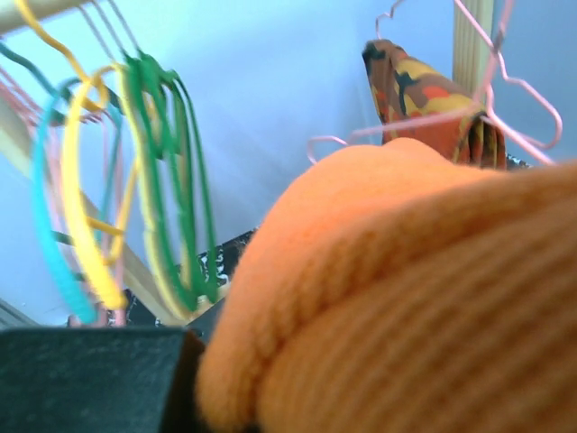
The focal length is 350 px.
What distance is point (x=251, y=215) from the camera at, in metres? Approximately 0.85 metres.
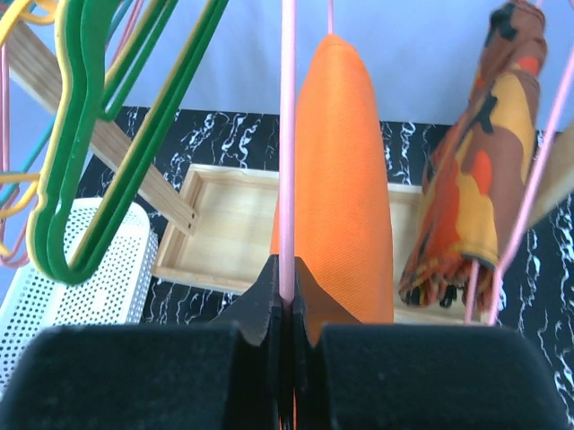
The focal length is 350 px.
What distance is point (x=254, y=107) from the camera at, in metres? Approximately 0.80 metres.
